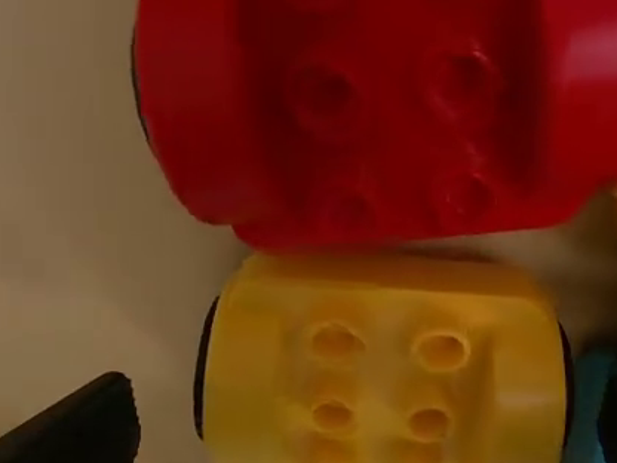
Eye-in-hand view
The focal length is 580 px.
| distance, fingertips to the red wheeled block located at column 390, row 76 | 5.5 centimeters. |
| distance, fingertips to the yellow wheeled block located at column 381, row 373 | 0.9 centimeters. |
